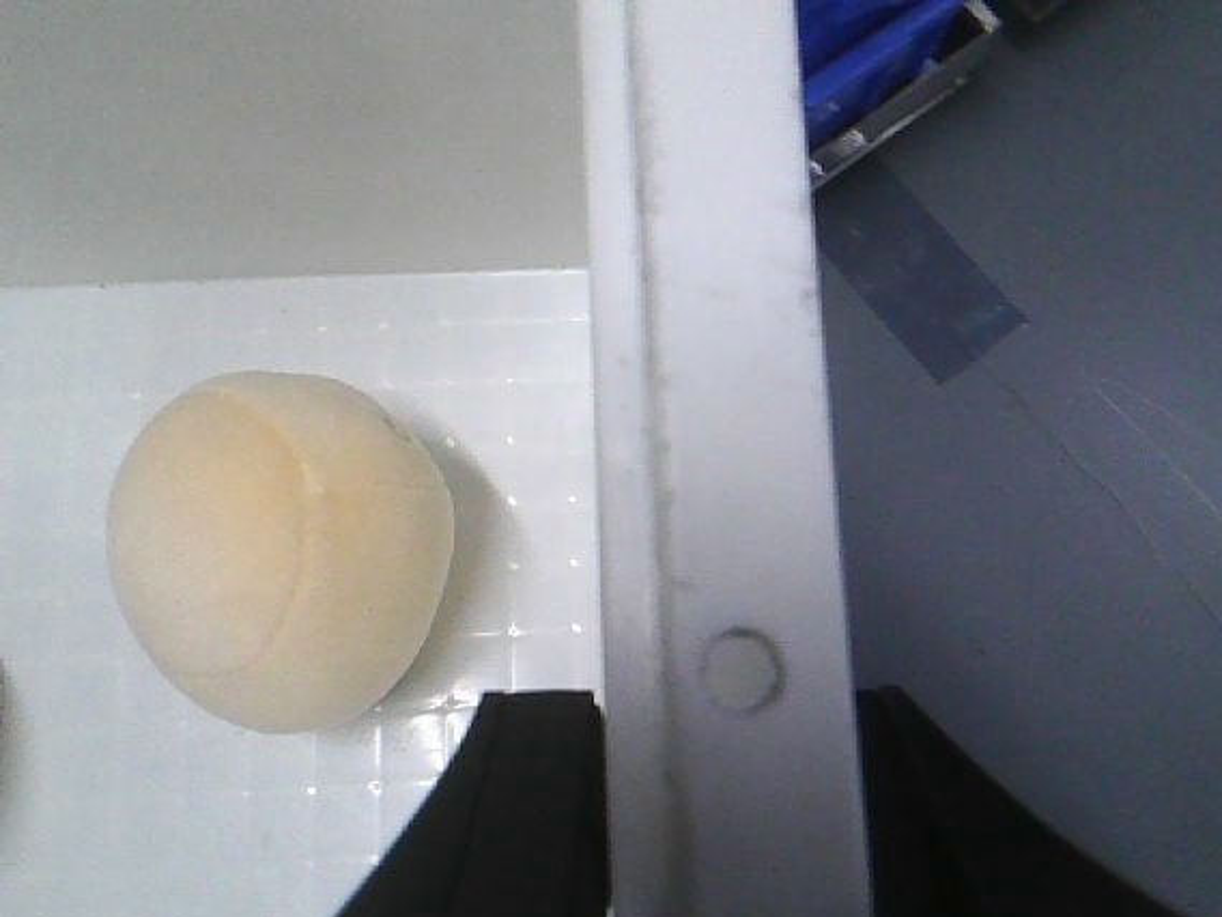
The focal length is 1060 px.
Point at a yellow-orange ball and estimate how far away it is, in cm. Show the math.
Position in the image: (278, 549)
Edges: (143, 428), (411, 661)
Size in pixels = √((411 − 143)² + (661 − 428)²) = 355 px
True size ≈ 8.4 cm
Distance from the camera = focal length × true size / size in pixels = 1060 × 8.4 / 355 = 25.1 cm
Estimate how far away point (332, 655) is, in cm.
24.3
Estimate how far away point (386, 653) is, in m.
0.255
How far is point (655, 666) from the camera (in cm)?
7.8
